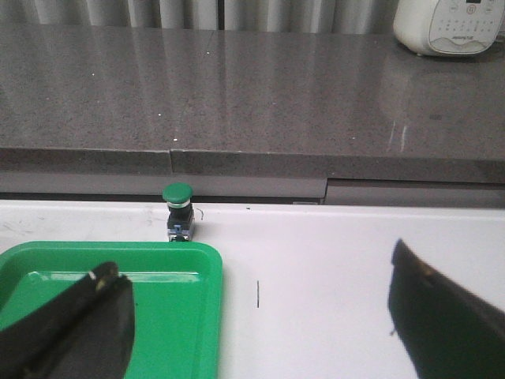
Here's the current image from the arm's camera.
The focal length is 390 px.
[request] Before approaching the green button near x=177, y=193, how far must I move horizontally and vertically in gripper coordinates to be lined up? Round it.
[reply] The gripper should go 0.10 m left and 0.11 m down.
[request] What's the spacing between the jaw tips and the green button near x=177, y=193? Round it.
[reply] Close to 0.38 m.
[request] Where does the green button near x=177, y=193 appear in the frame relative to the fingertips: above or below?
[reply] In the frame, the green button near x=177, y=193 is above the fingertips.
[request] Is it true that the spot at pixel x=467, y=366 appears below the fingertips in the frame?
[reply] Yes.
